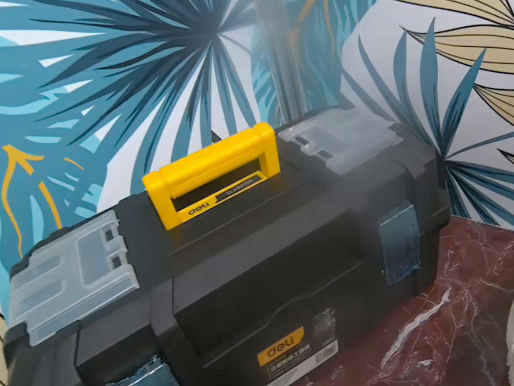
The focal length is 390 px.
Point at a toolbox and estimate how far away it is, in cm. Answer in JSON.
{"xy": [205, 292], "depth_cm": 30.5}
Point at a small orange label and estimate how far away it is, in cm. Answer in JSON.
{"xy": [291, 341], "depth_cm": 37.7}
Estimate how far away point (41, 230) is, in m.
0.453
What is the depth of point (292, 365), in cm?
39.4
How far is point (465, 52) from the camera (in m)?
0.499
